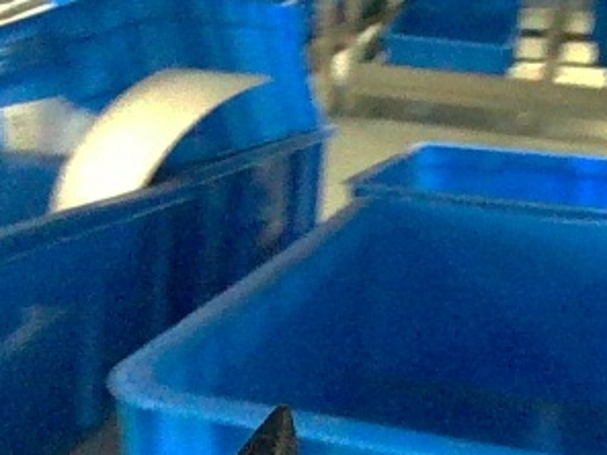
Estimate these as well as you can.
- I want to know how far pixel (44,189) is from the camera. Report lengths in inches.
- 28.2 inches
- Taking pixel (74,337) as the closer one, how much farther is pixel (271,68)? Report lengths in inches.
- 15.2 inches
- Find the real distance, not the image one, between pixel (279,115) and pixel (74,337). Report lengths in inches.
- 17.9 inches
